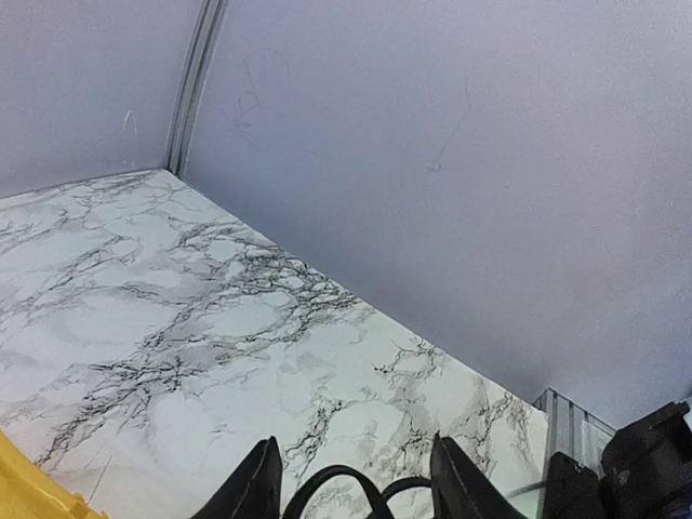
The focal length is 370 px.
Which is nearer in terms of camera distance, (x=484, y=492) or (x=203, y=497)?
(x=484, y=492)

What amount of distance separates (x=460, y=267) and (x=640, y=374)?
11.50 inches

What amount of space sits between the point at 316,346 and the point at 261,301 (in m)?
0.079

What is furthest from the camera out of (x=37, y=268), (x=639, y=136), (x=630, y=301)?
(x=630, y=301)

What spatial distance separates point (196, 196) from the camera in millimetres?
527

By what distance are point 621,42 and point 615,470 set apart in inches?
16.35

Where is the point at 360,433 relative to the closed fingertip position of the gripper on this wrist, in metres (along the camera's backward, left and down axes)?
(-0.187, -0.006, 0.083)

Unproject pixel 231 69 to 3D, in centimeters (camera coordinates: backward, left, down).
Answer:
(-51.5, 19.7, -32.2)

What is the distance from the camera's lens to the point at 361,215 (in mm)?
486

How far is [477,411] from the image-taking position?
0.345m

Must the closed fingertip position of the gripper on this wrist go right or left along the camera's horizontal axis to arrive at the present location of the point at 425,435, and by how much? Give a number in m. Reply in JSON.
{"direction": "right", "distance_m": 0.064}

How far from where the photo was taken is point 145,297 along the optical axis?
1.031 feet

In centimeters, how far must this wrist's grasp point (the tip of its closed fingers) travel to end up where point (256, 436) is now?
18.1

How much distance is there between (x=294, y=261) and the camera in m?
0.469

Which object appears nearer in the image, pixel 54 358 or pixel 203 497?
pixel 203 497

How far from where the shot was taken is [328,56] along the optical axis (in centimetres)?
43.8

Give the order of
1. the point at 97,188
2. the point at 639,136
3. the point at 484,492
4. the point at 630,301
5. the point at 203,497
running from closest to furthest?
the point at 484,492 < the point at 203,497 < the point at 639,136 < the point at 630,301 < the point at 97,188

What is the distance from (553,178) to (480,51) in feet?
0.552

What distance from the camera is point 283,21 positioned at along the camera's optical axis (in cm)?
45.0

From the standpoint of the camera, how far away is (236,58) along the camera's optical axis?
1.659 ft

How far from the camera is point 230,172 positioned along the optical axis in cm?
57.3

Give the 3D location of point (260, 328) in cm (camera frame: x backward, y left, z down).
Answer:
(-34.3, 9.0, 5.9)

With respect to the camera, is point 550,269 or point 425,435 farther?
point 550,269

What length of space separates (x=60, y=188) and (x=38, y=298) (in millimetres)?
246

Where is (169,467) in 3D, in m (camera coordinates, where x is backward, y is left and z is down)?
(-0.195, 0.121, 0.132)

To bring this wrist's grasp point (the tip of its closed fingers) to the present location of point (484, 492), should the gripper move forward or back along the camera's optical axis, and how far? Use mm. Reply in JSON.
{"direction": "back", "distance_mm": 31}

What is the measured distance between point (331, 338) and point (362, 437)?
0.385ft
